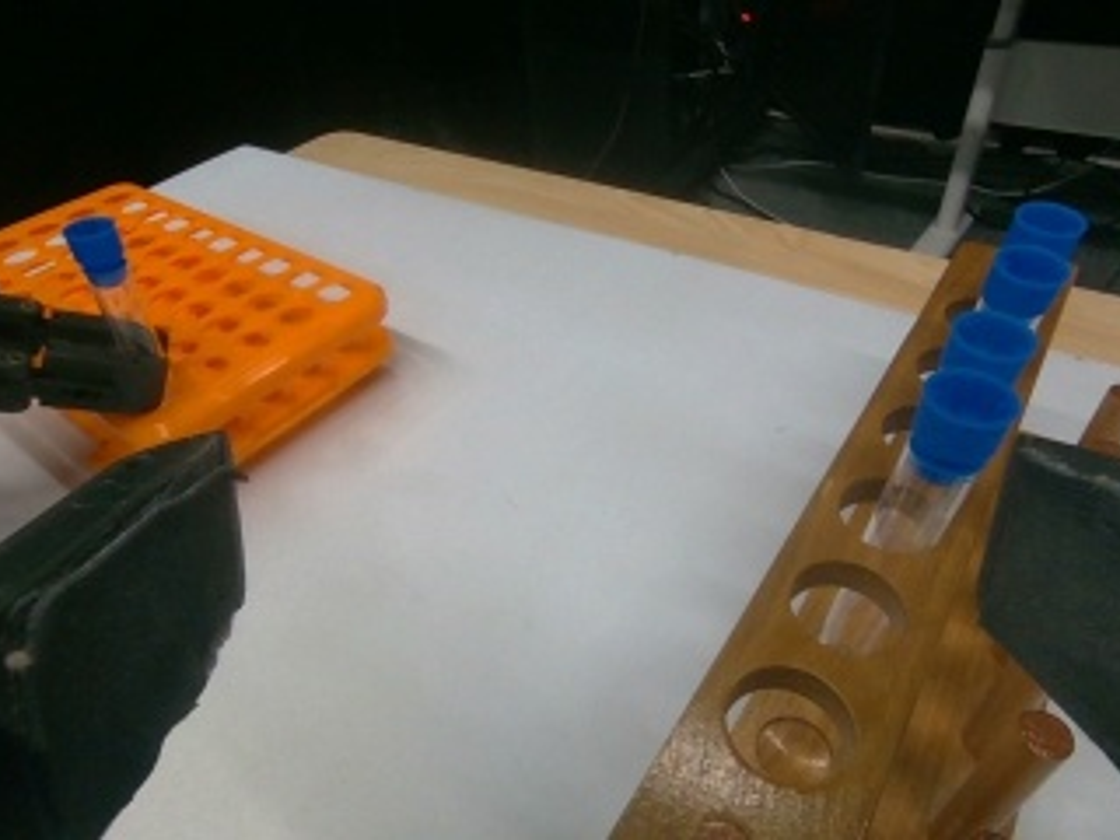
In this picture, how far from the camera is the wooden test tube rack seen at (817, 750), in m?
0.202 metres
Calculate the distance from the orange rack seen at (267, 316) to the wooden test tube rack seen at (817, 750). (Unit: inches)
10.5 inches
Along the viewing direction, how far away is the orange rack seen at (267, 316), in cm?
33.1 centimetres
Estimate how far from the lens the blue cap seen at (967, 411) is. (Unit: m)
0.146 metres
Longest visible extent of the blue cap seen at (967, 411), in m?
0.022 metres
